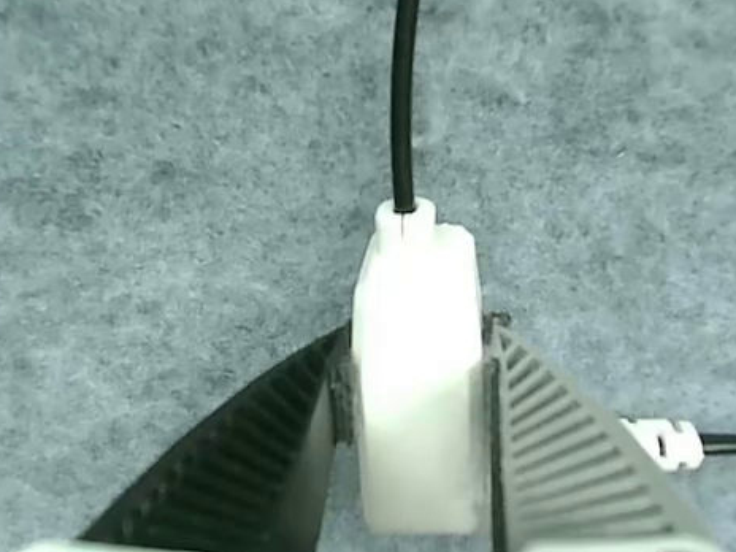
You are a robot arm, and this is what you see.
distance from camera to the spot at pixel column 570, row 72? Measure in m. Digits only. 0.113
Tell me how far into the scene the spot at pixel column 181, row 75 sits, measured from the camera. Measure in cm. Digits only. 11.8
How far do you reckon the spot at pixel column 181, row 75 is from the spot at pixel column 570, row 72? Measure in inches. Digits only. 2.5
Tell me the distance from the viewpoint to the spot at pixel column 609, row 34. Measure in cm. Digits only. 10.9
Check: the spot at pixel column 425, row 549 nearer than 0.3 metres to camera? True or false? true
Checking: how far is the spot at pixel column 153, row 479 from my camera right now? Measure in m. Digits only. 0.094
